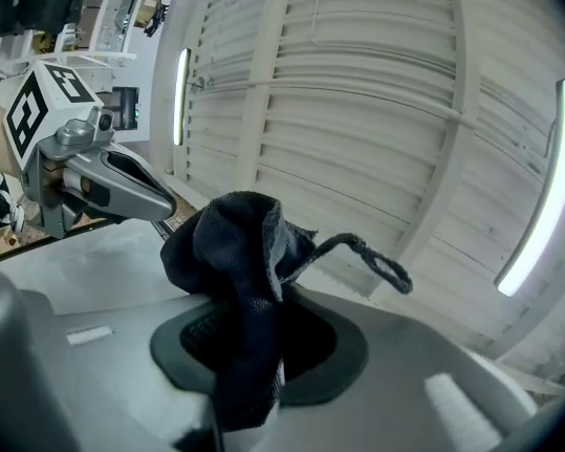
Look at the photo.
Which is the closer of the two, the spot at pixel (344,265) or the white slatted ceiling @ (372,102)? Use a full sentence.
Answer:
In the depth comparison of the spot at pixel (344,265) and the white slatted ceiling @ (372,102), the closer one is the white slatted ceiling @ (372,102).
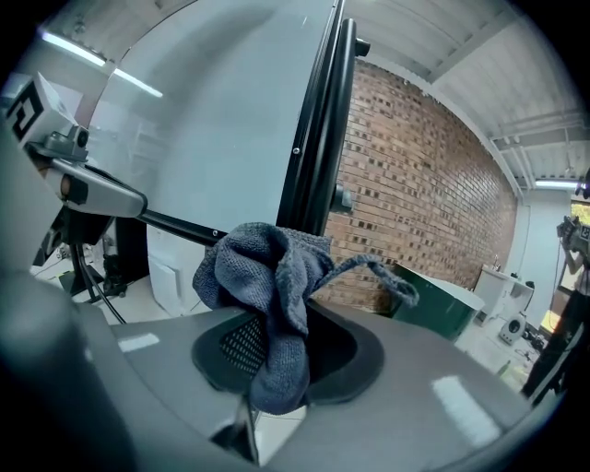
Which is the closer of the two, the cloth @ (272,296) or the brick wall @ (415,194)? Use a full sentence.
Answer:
In the depth comparison of the cloth @ (272,296) and the brick wall @ (415,194), the closer one is the cloth.
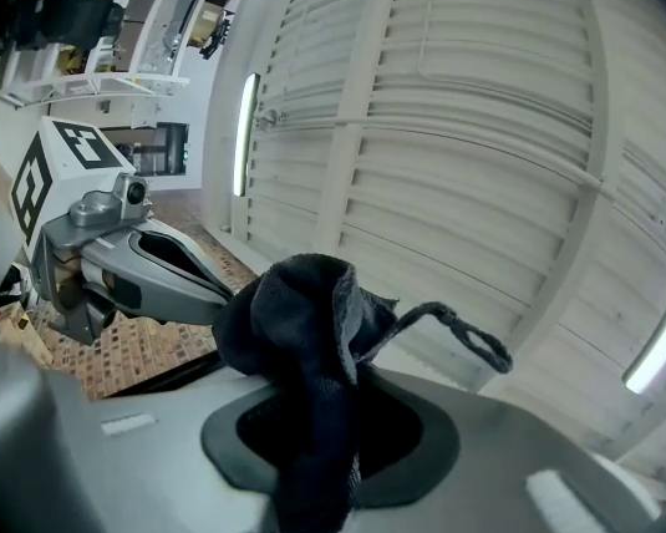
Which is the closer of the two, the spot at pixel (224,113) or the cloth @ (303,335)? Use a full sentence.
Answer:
In the depth comparison of the spot at pixel (224,113) and the cloth @ (303,335), the closer one is the cloth @ (303,335).
